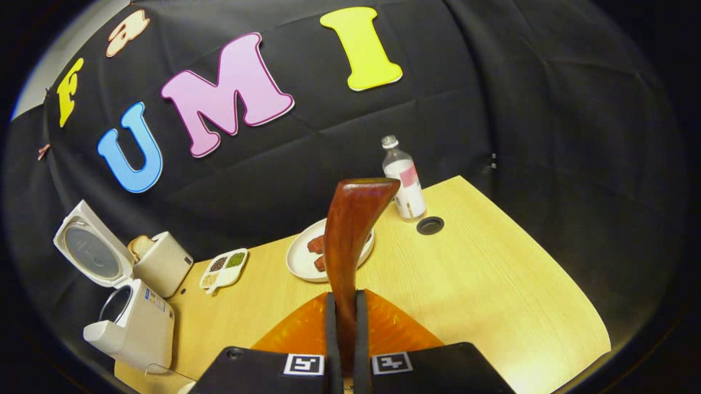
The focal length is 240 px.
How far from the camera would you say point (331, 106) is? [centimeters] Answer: 59.2 centimeters
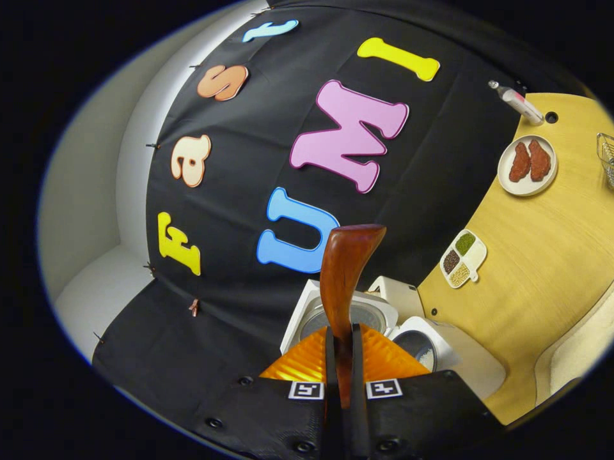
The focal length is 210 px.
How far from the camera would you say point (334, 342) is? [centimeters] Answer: 11.2 centimeters
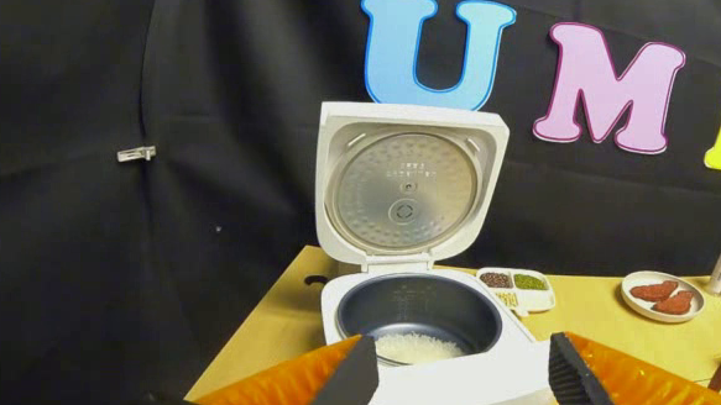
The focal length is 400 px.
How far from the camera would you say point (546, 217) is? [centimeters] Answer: 84.6 centimeters
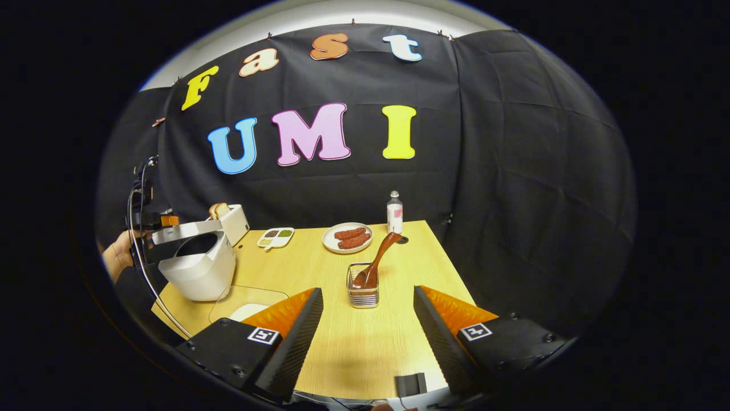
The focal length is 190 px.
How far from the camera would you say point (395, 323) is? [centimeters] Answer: 34.7 centimeters
